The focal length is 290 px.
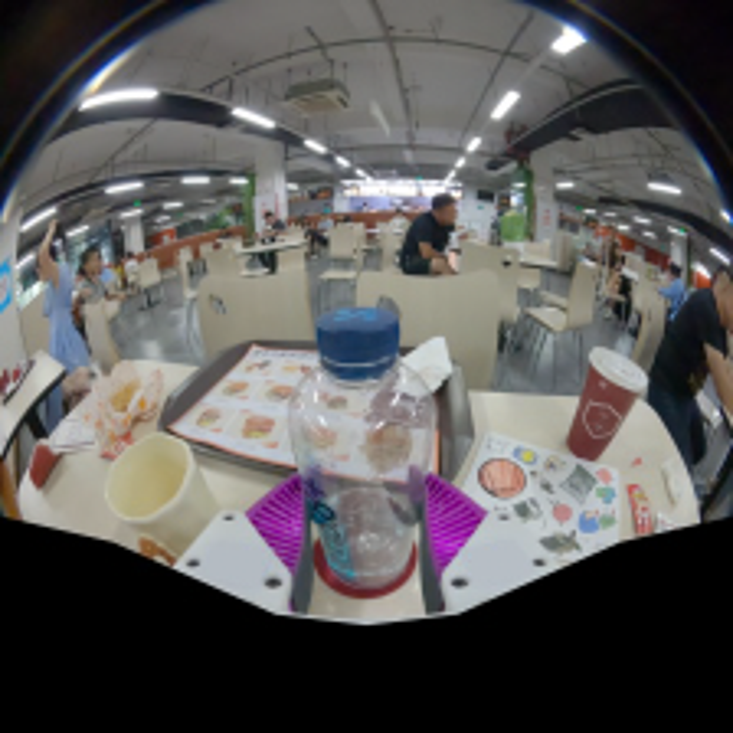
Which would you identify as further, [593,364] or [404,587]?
[593,364]

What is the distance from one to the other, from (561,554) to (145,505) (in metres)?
0.384

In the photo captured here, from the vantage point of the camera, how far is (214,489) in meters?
0.259

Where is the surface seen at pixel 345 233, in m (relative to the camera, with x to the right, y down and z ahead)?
(-0.305, -1.728, 3.494)

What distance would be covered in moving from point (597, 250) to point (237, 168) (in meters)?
9.267

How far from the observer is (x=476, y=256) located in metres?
1.466

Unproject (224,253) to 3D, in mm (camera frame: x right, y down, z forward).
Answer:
(-1117, -863, 1894)

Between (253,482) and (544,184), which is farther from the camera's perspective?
(544,184)

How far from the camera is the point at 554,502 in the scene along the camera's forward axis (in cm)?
22.8

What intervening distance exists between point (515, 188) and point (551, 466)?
753.4 centimetres

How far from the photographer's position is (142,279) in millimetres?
3541

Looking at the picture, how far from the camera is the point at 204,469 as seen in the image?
28.1cm

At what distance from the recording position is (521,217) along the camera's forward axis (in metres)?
1.816

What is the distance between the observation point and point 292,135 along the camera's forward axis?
3834 millimetres

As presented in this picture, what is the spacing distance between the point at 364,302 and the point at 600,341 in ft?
10.451

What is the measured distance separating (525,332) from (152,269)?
5.624 m

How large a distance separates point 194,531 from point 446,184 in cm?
827.2

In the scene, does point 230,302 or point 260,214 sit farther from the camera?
point 260,214

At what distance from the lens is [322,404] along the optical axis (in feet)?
0.306

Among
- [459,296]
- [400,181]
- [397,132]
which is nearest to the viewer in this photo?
[459,296]

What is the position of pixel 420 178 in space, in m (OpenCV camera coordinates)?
(1.394, -4.987, 6.366)

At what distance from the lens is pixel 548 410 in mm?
361

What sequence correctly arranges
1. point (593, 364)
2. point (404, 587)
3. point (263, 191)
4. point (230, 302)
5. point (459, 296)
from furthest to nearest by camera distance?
point (263, 191), point (230, 302), point (459, 296), point (593, 364), point (404, 587)
